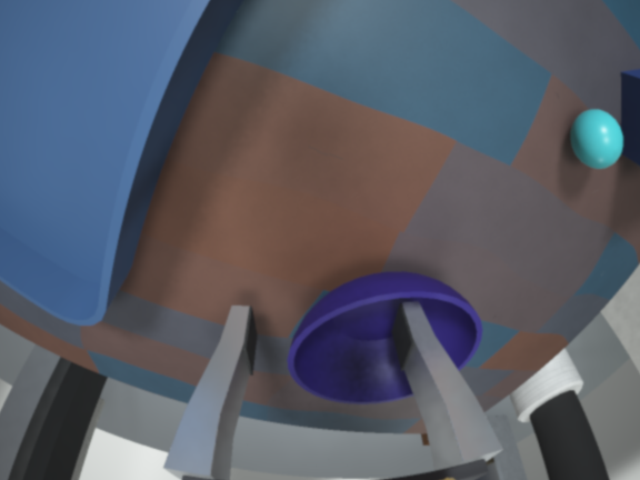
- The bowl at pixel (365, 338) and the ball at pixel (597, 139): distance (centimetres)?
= 16.0
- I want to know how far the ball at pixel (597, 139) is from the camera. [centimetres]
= 9.1
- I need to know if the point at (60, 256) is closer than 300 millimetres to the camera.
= yes
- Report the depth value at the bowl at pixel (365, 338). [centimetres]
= 18.0
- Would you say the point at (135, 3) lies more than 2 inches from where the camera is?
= yes
